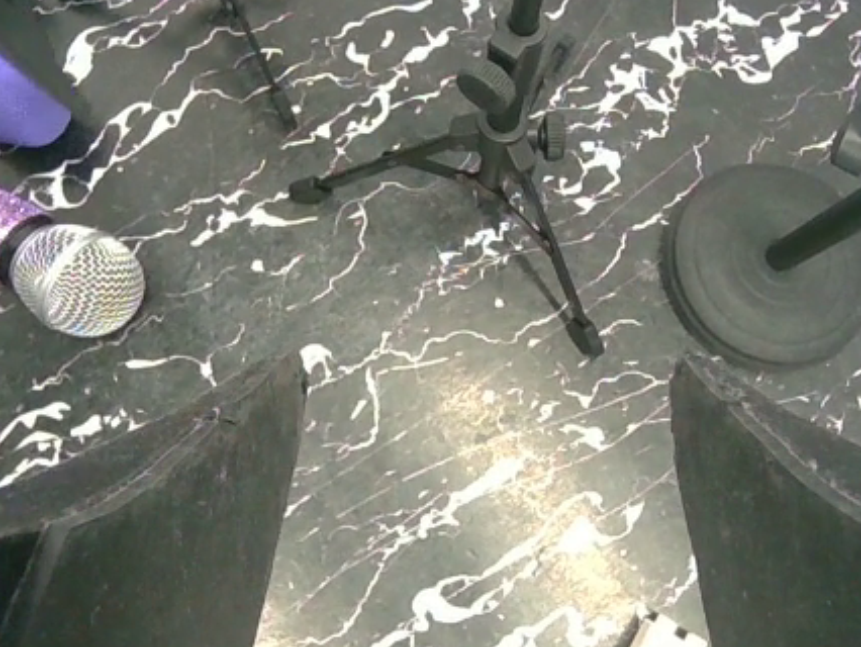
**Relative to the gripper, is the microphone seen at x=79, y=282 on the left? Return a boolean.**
True

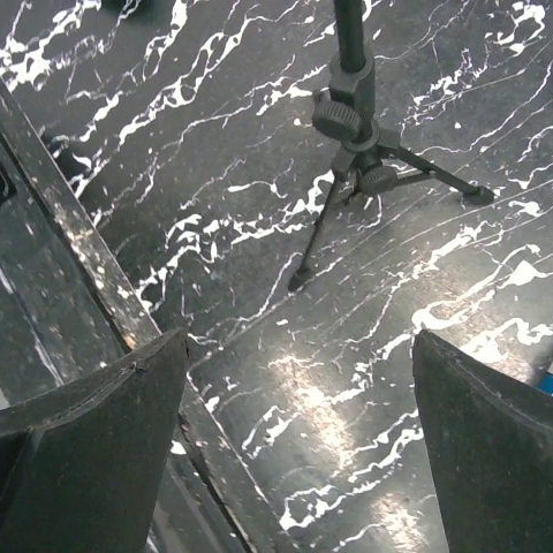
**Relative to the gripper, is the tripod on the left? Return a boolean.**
False

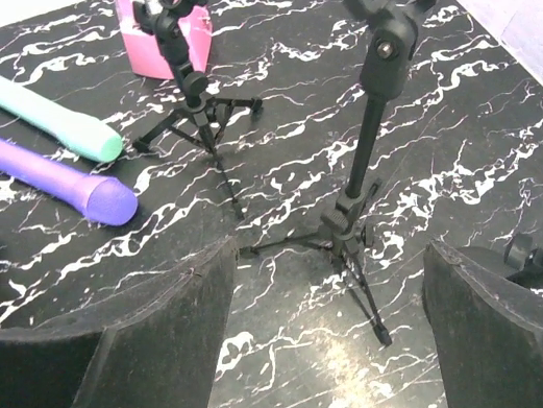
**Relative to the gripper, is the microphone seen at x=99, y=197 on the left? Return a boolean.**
True

